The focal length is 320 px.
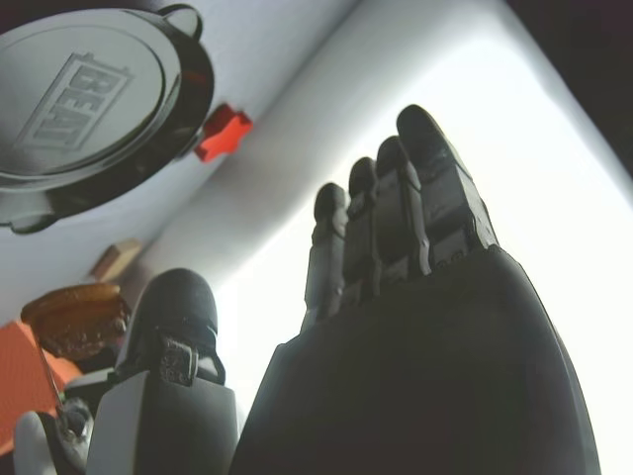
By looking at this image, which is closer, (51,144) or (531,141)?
(51,144)

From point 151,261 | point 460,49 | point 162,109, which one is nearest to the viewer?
point 162,109

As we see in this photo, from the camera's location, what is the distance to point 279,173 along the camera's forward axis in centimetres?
38.2

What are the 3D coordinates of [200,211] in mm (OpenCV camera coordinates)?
(-176, -53, 416)

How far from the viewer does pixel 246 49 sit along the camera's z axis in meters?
0.247

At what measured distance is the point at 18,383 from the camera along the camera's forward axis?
0.330 meters

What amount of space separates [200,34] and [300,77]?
179mm

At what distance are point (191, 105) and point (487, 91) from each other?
26.3 centimetres

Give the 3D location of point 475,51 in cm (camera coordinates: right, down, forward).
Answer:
(12.7, -18.7, 30.1)

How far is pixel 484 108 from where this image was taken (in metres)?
0.316

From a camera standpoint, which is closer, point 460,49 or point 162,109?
point 162,109

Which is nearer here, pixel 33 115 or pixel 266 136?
pixel 33 115

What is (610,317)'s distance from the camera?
1.160ft

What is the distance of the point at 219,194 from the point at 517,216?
1.134 feet

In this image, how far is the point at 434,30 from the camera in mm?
299

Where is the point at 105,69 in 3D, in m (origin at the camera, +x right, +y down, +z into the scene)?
(-0.126, -0.099, 0.173)

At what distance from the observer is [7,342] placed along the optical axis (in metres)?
0.334

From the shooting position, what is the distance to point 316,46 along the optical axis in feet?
1.020

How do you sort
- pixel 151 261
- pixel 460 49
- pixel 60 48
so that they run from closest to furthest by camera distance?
1. pixel 60 48
2. pixel 460 49
3. pixel 151 261

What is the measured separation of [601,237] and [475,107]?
0.187 metres

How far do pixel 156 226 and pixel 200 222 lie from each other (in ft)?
0.163

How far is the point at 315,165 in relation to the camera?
0.369m

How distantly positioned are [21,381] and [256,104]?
0.378 metres
